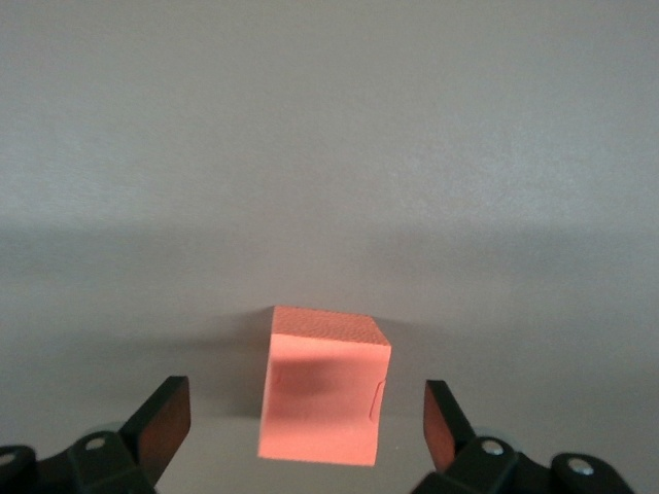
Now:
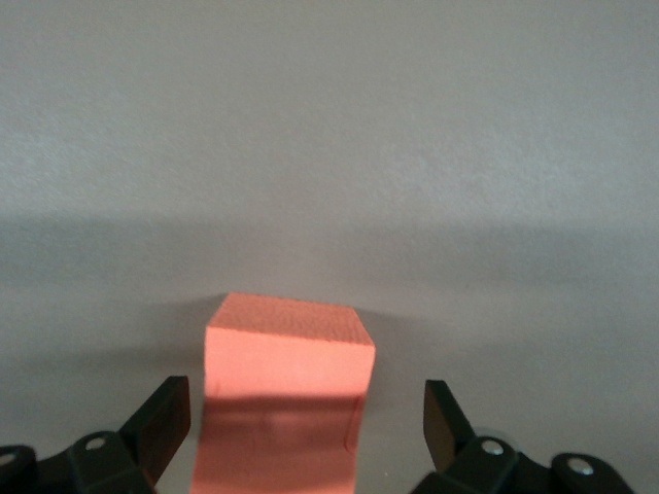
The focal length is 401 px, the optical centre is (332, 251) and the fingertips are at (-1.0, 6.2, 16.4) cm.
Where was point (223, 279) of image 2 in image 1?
[268, 292]
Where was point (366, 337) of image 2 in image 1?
[383, 339]
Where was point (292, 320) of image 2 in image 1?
[328, 327]
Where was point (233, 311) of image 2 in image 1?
[284, 321]
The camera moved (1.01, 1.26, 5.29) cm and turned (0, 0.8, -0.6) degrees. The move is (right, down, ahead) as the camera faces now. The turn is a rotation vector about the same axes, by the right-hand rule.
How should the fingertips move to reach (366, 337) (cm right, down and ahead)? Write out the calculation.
In image 1: (383, 339)
Lens distortion: small, but the parallax is too slight for a reliable depth
Depth by eye ~ 14.7 cm
Right of the camera = (x - centre x) * depth / focal length = (366 - 332) * 14.7 / 401 = 1.2 cm
Down from the camera = (y - centre y) * depth / focal length = (337 - 251) * 14.7 / 401 = 3.2 cm
From the fingertips = (right, down, depth) - fingertips = (1.2, 3.2, 14.7) - (-1.0, 6.2, 16.4) = (2.2, -3.0, -1.7) cm
Is that point where the fingertips would close? no
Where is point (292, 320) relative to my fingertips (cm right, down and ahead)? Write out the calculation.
In image 1: (328, 327)
Lens distortion: small
Without the rotation = (328, 327) rotated by (0, -0.8, 0.6) degrees = (322, 327)
Disparity in x = 322 - 292 = 30 px
Pixels from centre = 322 - 332 = -10 px
Depth = (focal length * move right - pixels from centre * move ahead) / disparity = (401 * 1.01 - (-10) * 5.29) / 30 = (405.01 - (-52.9)) / 30 = 457.91 / 30 = 15.3 cm
Right of the camera = (x - centre x) * depth / focal length = (292 - 332) * 15.3 / 401 = -1.5 cm
Down from the camera = (y - centre y) * depth / focal length = (320 - 251) * 15.3 / 401 = 2.6 cm
From the fingertips = (right, down, depth) - fingertips = (-1.5, 2.6, 15.3) - (-1.0, 6.2, 16.4) = (-0.5, -3.6, -1.1) cm
Is that point where the fingertips would close? no
